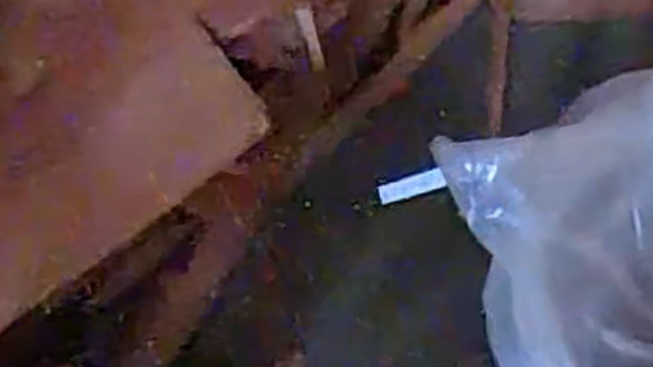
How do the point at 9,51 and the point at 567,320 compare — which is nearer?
the point at 567,320

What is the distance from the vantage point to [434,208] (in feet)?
3.91

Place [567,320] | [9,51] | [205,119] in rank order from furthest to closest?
[205,119] > [9,51] > [567,320]

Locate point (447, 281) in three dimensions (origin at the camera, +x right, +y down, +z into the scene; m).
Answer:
(0.139, 0.113, 1.203)

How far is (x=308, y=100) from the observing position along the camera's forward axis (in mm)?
1234

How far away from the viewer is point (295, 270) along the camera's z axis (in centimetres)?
122.9

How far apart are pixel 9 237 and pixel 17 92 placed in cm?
13.4

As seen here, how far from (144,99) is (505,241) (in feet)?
1.98

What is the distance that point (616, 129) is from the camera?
0.57 metres

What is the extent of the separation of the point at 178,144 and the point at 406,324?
328 millimetres

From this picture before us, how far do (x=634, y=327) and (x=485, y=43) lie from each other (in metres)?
0.90

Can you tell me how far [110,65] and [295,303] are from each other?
34.2 cm

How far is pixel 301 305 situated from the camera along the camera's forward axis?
123.1cm

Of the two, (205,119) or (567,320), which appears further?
(205,119)

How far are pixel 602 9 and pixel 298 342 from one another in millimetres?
646

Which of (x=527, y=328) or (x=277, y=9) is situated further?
(x=277, y=9)

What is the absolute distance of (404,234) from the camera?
3.946 feet

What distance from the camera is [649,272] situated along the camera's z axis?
0.58 meters

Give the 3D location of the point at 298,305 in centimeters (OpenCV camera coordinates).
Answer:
(-3.1, 14.2, 123.1)

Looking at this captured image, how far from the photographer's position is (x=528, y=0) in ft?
4.84

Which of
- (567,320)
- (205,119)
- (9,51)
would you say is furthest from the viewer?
(205,119)

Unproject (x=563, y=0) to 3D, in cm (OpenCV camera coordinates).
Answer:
(33.4, -25.8, 147.0)

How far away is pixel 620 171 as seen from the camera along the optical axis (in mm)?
573
